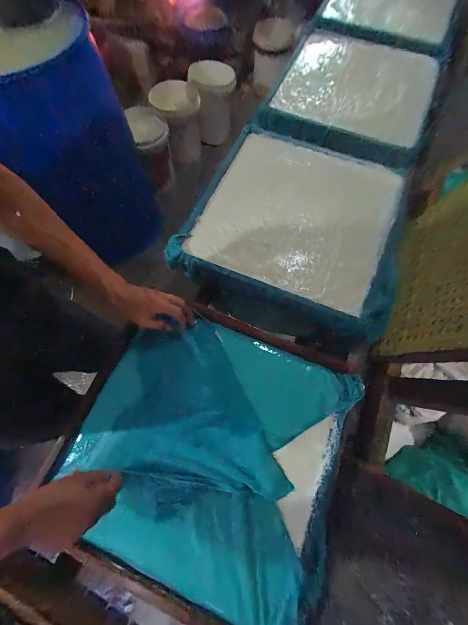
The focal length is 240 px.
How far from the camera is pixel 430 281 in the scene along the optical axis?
51.2 centimetres

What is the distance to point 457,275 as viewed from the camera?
0.48 m

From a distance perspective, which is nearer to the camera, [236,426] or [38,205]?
[38,205]

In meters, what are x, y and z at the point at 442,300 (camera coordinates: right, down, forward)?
(0.436, -0.025, 0.495)

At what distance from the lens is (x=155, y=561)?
0.41 m

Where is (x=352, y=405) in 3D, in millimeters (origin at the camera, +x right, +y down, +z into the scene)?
(240, 188, 481)

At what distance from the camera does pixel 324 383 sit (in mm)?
497

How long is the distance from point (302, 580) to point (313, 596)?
2.6 centimetres

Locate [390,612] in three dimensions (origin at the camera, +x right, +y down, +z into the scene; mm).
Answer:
(232, 445, 352)

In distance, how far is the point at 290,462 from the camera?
461 millimetres

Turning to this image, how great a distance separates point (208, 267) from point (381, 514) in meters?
0.60

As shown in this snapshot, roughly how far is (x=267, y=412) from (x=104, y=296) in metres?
0.41

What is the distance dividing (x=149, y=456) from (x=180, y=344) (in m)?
0.22

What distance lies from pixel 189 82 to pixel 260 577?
2.09m

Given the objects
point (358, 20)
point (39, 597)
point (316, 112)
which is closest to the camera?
point (39, 597)

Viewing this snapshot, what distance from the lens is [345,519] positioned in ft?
1.41

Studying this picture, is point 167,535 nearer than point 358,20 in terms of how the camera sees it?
Yes

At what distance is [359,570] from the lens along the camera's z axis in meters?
0.39

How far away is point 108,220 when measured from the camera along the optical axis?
0.56 metres

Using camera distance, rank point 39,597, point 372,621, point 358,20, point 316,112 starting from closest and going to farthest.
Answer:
point 372,621 < point 39,597 < point 316,112 < point 358,20

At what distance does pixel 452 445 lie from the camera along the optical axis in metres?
0.96

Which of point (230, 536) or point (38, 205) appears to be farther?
point (230, 536)

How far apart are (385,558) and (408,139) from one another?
4.555 feet
